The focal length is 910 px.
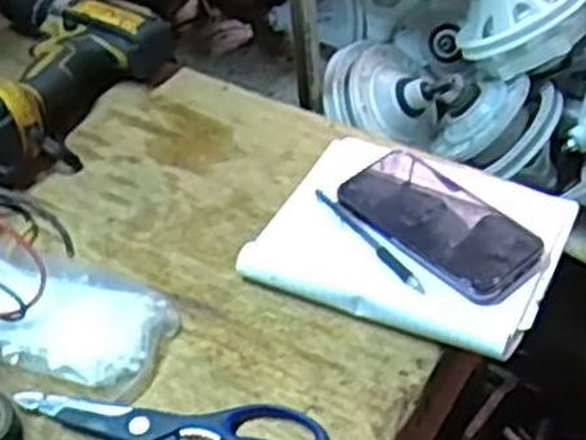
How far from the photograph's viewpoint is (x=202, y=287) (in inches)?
27.49

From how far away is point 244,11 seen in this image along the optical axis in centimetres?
110.3

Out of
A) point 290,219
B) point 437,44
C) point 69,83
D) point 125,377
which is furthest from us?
point 437,44

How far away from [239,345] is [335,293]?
0.079m

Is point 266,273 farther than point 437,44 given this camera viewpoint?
No

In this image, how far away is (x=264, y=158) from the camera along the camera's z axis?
2.603 feet

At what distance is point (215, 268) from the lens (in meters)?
0.711

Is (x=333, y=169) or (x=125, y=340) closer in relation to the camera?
(x=125, y=340)

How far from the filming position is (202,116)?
33.01 inches

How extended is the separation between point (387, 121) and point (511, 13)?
16.2cm

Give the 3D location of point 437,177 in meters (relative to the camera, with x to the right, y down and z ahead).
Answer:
(0.120, -0.035, 0.743)

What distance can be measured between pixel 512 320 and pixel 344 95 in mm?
356

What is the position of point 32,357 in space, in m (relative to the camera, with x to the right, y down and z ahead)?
(-0.182, 0.097, 0.652)

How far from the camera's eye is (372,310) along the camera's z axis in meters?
0.650

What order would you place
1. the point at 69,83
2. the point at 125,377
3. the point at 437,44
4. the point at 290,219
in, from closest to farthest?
the point at 125,377, the point at 290,219, the point at 69,83, the point at 437,44

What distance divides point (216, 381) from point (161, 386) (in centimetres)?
3.8

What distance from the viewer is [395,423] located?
60.6 centimetres

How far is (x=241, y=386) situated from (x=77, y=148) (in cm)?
30.4

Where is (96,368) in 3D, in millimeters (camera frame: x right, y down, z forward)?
(-134, 102, 635)

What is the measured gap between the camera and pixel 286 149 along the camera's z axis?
31.36 inches

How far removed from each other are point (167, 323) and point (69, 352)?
71mm

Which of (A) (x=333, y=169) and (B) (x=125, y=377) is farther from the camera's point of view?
(A) (x=333, y=169)

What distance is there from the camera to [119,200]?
769 mm
